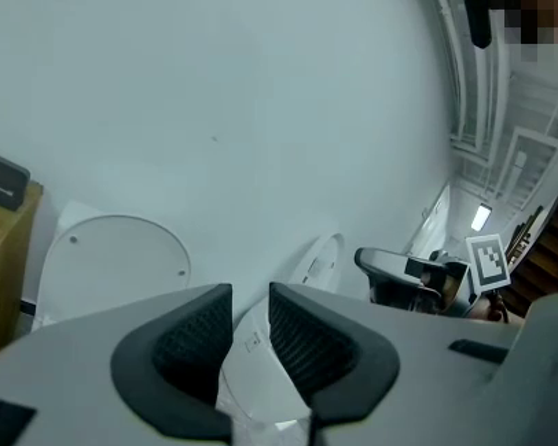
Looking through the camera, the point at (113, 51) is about 12.4 inches away.
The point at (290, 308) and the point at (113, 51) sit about 26.4 inches from each other.
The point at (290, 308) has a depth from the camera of 3.9 inches.
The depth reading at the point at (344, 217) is 51.0 inches.
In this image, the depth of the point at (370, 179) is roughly 49.4 inches.
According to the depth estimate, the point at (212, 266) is 35.5 inches from the camera.
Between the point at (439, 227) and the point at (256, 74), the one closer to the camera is the point at (256, 74).
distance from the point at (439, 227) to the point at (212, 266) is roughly 155.9 inches
